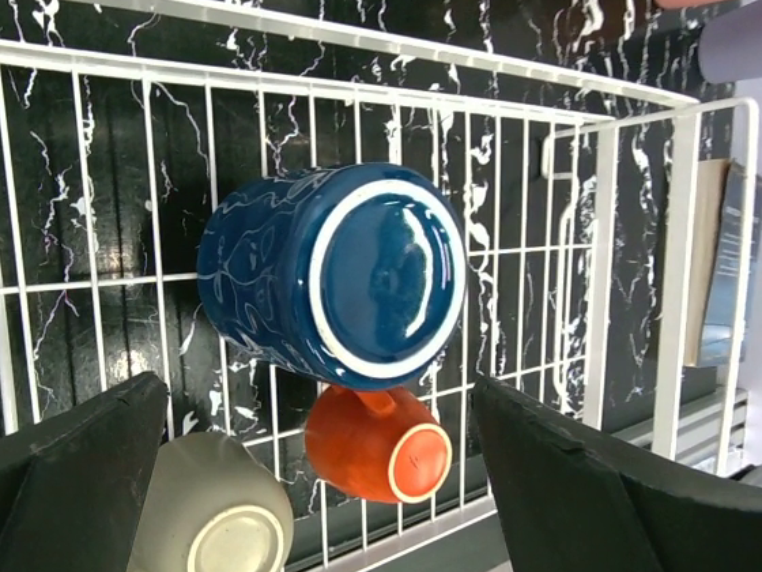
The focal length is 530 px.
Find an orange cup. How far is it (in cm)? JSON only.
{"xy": [374, 448], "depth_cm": 24.2}
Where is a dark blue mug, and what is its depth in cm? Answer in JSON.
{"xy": [340, 274], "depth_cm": 17.7}
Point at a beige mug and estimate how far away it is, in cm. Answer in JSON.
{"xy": [211, 530], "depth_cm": 19.6}
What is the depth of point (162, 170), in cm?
26.8
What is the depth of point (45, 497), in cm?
8.3
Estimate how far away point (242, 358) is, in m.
0.302
